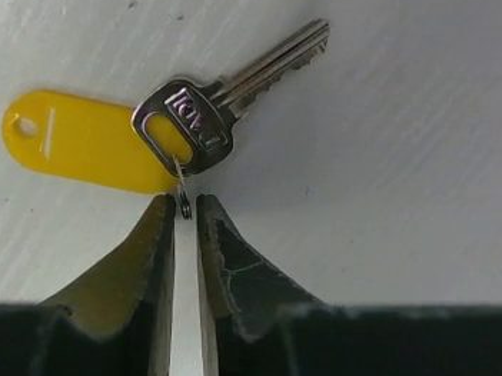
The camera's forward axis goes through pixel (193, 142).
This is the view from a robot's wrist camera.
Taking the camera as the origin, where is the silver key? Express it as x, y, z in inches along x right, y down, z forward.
(0.1, -0.3, 5.4)
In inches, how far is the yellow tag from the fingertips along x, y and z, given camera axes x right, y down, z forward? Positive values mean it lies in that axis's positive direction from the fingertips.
(-1.3, -0.7, -0.2)
